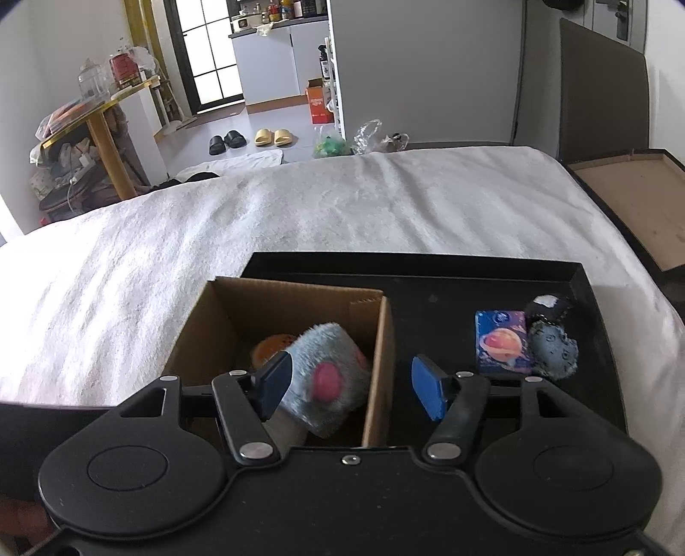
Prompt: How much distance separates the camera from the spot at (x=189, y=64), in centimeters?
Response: I'd estimate 220.4 cm.

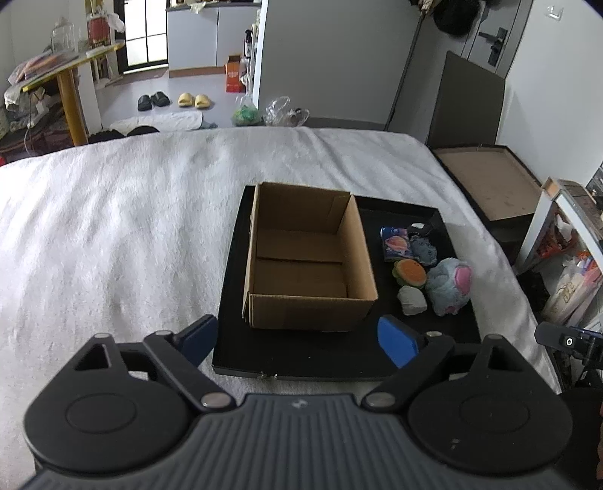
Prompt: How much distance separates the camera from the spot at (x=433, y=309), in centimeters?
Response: I'd estimate 41.0 cm.

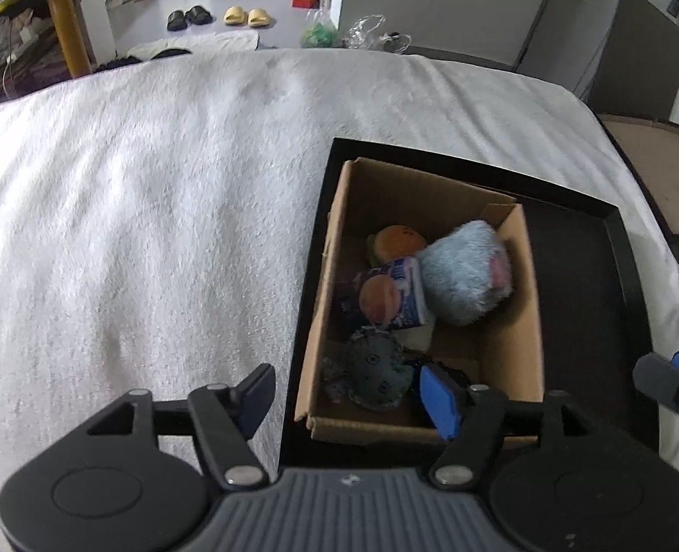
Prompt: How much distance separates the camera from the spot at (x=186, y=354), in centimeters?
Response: I'd estimate 27.6 cm.

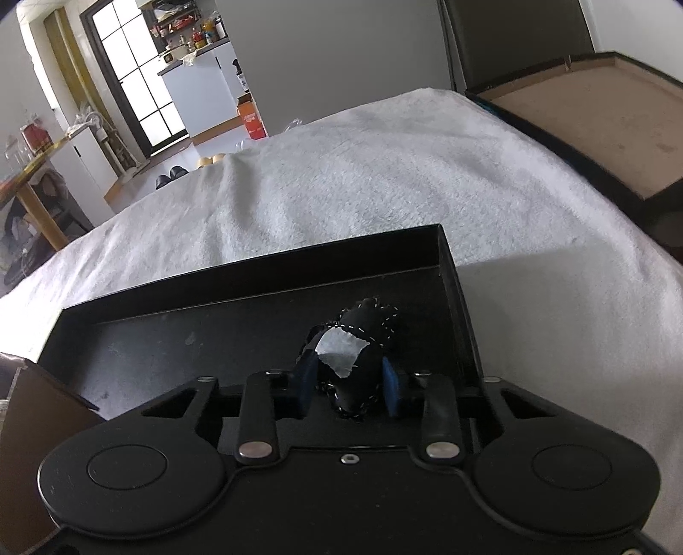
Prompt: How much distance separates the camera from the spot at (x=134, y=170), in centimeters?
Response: I'd estimate 237.1 cm.

